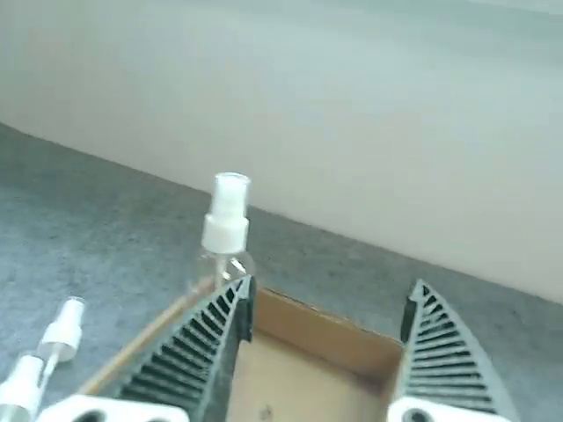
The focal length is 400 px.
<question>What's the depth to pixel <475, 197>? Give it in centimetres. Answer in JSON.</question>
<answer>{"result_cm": 37.1}</answer>
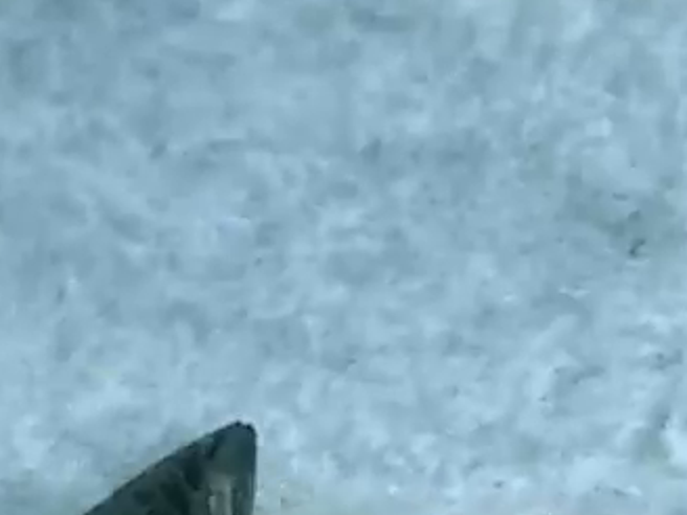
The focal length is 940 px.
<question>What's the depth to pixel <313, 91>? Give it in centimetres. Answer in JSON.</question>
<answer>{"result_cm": 11.5}</answer>
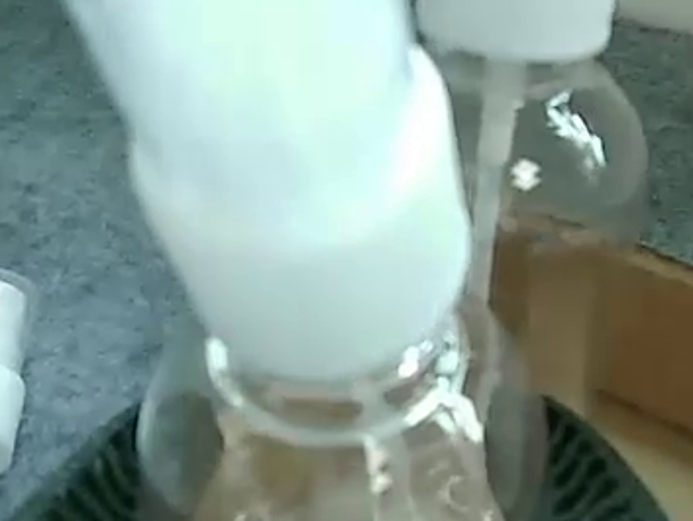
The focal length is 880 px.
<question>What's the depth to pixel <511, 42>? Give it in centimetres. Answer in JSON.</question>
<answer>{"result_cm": 10.1}</answer>
